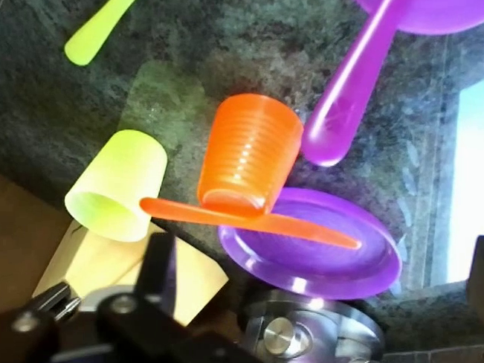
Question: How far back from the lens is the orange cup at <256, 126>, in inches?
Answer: Maybe 16 inches.

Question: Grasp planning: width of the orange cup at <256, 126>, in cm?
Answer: I'd estimate 7 centimetres.

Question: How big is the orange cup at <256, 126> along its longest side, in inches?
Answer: I'd say 4 inches.

